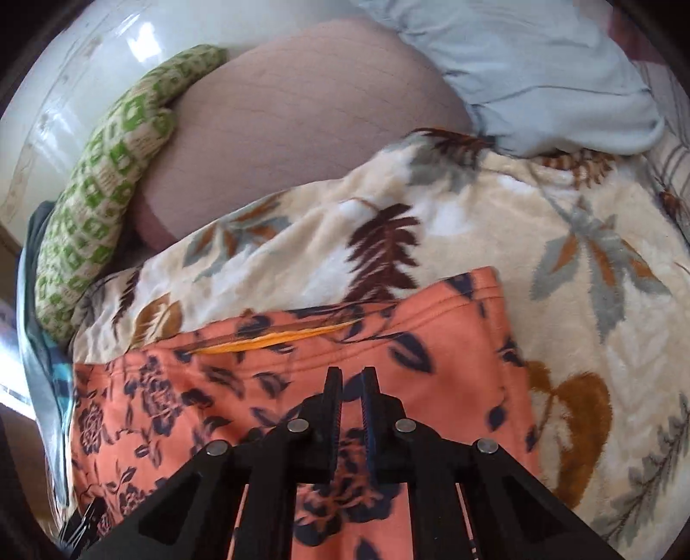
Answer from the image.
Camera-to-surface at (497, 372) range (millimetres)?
approximately 115 mm
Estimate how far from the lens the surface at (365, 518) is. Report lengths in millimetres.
approximately 103 mm
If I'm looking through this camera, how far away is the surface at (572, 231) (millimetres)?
approximately 153 mm
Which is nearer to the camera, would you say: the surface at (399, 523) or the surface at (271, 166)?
the surface at (399, 523)
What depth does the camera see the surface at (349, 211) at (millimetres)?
approximately 208 mm
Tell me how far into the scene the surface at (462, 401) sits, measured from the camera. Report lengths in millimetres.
approximately 115 mm
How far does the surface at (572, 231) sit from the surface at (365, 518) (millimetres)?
approximately 247 mm
